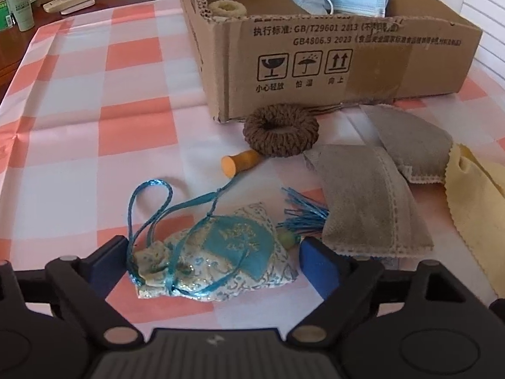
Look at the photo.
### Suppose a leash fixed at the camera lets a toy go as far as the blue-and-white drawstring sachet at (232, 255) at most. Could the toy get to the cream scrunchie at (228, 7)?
no

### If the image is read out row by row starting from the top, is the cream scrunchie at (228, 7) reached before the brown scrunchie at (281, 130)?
yes

